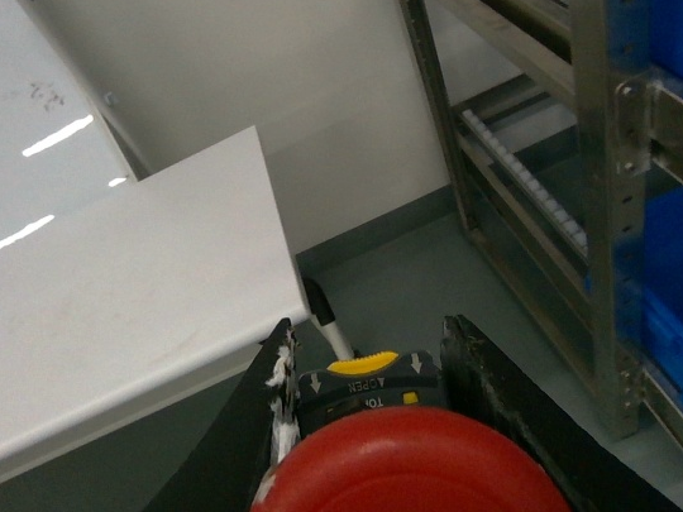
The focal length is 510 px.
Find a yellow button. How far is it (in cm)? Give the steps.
Pixel: (364, 365)
Edge pixels: (331, 371), (396, 358)
Apparent size = √((396 − 331)² + (371 − 358)²) = 66 px
Physical size ≈ 1.2 cm
Distance from the camera = focal length × physical size ÷ apparent size = 510 × 1.2 ÷ 66 = 9.3 cm
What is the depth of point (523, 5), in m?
0.70
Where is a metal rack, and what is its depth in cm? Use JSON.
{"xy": [576, 38], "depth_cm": 51.9}
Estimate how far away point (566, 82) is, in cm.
61.0
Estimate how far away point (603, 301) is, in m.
0.75
